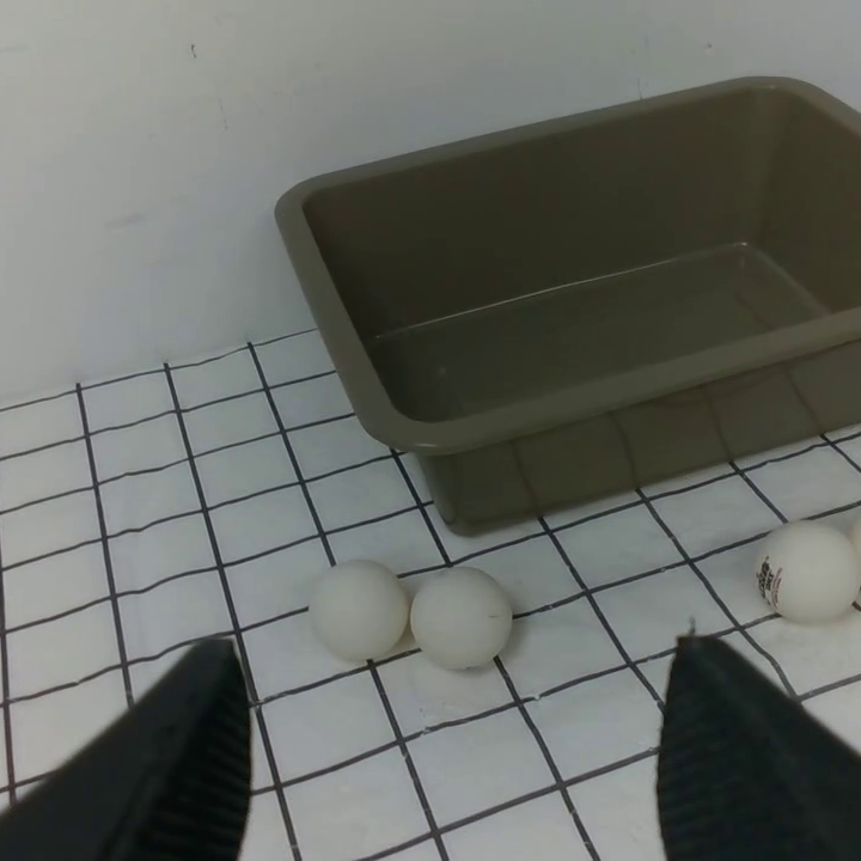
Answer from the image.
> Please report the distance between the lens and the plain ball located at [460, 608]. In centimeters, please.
Depth: 41.9 cm.
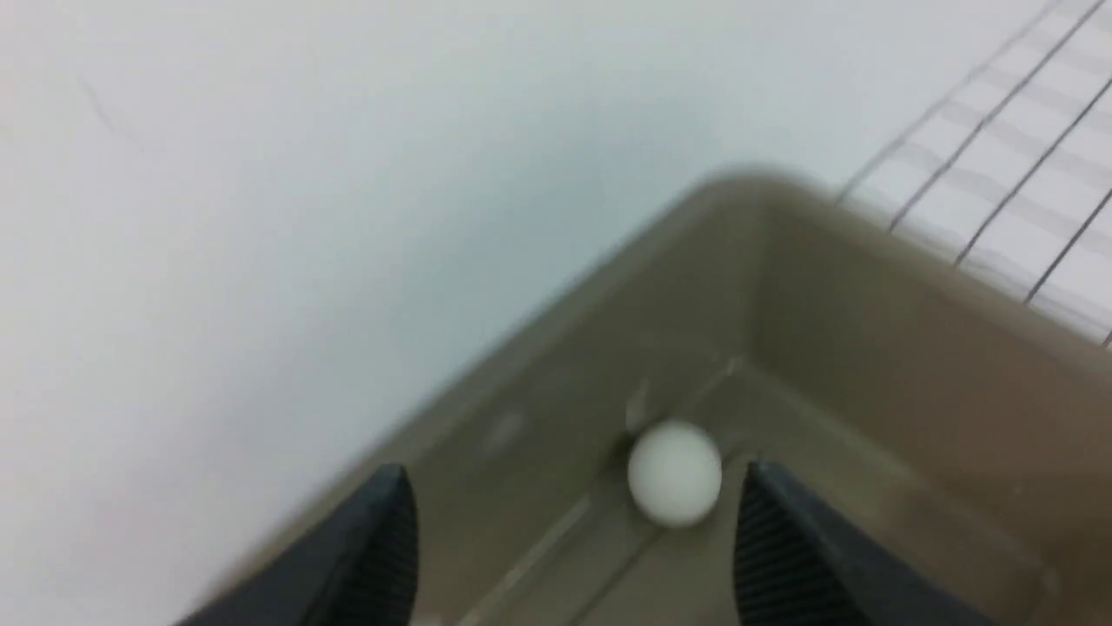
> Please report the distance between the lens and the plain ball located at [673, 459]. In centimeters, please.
Depth: 32.6 cm.
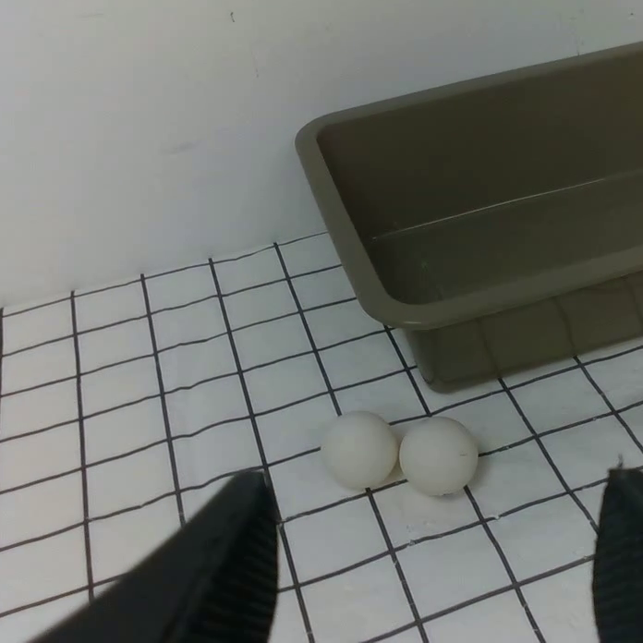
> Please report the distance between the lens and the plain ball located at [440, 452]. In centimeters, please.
Depth: 41.8 cm.
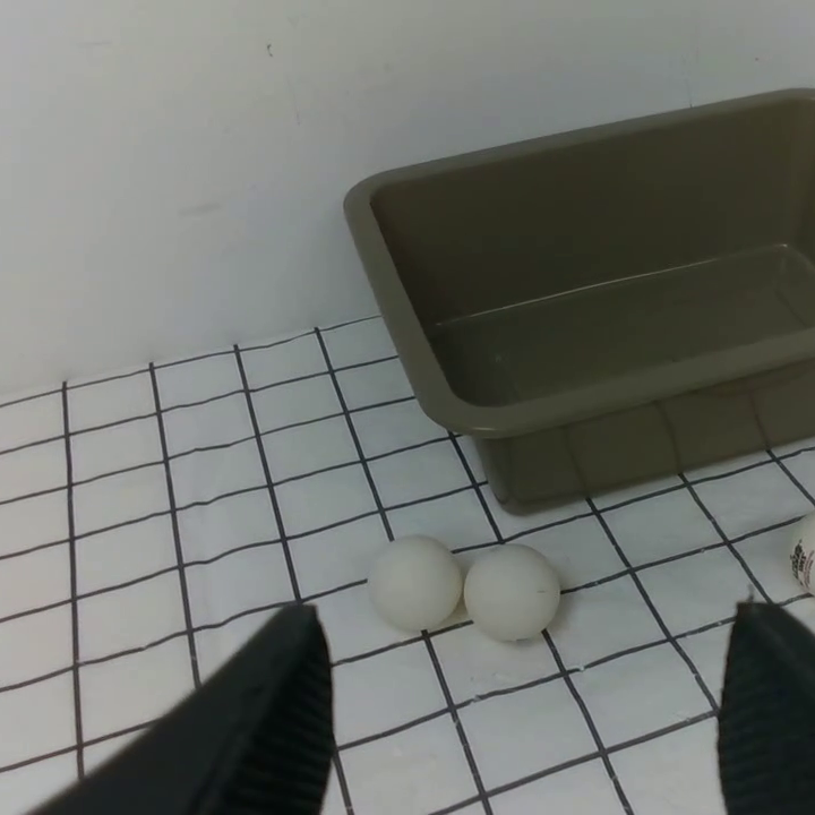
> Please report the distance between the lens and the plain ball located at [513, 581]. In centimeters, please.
Depth: 42.0 cm.
